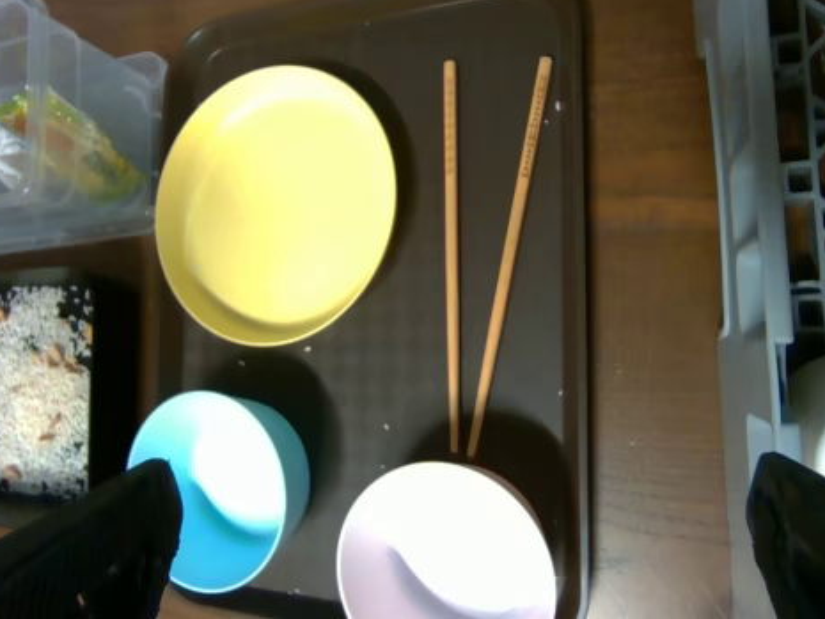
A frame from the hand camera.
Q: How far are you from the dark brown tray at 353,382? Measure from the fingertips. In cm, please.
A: 28.1cm
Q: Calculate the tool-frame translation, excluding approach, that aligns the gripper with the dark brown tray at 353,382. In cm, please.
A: left by 6.5cm, then down by 13.1cm
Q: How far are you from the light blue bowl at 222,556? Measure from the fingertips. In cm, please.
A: 33.2cm
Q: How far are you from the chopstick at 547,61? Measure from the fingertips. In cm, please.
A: 30.4cm
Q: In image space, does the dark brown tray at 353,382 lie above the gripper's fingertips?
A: yes
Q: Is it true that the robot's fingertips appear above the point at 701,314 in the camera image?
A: no
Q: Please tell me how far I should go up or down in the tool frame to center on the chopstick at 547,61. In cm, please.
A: up by 5.7cm
